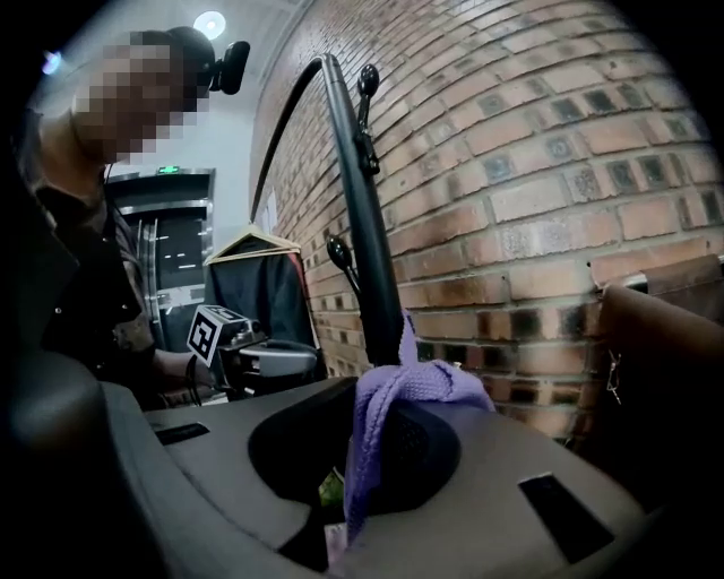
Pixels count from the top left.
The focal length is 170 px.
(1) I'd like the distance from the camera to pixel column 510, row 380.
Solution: It's about 8.7 inches away.
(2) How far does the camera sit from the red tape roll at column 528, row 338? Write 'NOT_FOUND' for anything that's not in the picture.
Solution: NOT_FOUND
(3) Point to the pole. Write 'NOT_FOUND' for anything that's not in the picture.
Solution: column 363, row 204
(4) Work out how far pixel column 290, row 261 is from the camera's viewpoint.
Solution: About 29.1 inches from the camera.
